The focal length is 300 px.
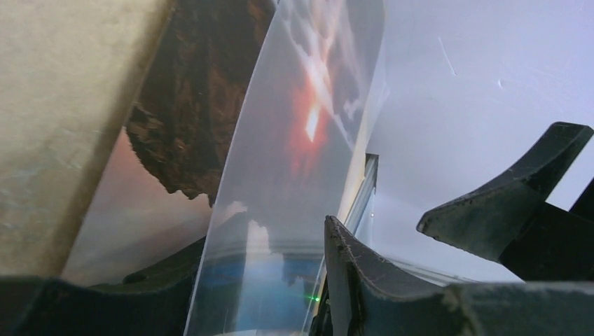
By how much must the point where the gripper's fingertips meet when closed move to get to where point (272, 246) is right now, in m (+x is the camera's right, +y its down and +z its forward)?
(-0.013, 0.030, 0.067)

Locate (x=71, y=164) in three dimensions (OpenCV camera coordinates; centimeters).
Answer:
(-6.7, -0.2, 8.7)

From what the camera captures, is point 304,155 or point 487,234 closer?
point 487,234

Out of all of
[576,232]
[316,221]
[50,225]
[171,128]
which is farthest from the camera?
[316,221]

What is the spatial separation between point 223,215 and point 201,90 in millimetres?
63

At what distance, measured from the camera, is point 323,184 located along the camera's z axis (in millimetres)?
299

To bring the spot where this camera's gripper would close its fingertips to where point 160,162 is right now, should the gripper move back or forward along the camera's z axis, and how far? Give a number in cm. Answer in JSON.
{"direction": "back", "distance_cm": 3.6}

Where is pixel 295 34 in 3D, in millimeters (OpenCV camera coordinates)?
(-4, -85, 188)

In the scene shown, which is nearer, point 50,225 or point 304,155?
point 50,225

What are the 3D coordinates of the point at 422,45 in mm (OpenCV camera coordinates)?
(172, -180, 428)

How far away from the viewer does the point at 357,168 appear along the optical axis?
437 millimetres

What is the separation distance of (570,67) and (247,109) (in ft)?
1.433

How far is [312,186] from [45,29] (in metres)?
0.218

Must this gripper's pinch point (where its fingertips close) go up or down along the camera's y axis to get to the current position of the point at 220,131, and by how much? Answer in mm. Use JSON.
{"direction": "up", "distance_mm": 43}

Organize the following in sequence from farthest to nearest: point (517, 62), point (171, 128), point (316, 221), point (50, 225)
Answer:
1. point (517, 62)
2. point (316, 221)
3. point (171, 128)
4. point (50, 225)

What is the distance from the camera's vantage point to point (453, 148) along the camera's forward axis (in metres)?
0.504

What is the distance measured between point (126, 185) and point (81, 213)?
0.050 feet

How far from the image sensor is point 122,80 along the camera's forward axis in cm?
9.5

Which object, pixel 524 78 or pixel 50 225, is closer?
pixel 50 225

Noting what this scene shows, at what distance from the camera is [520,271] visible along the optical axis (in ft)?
0.627

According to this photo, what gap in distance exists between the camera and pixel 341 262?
0.088m

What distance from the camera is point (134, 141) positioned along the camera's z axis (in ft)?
0.333

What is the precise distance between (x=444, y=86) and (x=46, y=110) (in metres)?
0.478

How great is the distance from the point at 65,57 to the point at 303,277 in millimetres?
262

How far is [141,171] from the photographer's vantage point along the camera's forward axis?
0.105 meters

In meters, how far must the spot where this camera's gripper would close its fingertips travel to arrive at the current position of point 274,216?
0.065

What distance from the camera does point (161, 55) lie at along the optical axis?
0.106 metres
